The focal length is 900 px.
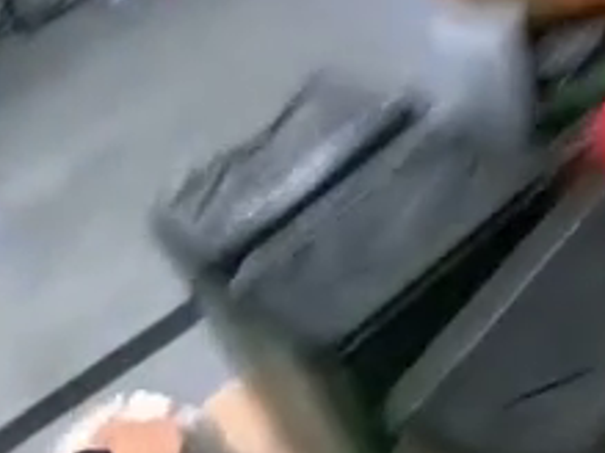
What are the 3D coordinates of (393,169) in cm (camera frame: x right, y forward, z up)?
(1.6, 16.6, 1.0)

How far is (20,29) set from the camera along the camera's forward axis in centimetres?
290.9

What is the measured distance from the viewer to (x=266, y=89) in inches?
84.15

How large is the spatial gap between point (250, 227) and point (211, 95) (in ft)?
6.81

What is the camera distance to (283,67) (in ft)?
7.15

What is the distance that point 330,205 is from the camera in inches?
6.52

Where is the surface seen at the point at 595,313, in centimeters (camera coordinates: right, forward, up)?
(4.1, 13.1, -1.3)

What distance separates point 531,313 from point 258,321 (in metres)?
0.05

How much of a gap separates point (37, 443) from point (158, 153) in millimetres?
794

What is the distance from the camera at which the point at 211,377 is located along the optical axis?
1532 millimetres

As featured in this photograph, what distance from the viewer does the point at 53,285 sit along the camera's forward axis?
1864mm

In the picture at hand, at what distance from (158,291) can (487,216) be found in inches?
63.89

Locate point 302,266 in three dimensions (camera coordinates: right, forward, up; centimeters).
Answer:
(0.0, 15.6, -0.7)

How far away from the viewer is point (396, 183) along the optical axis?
16.4cm

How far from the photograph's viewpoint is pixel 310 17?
231.2cm

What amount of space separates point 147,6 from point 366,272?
2655 millimetres

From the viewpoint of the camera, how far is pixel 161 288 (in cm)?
174.2

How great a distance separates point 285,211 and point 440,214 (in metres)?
0.03
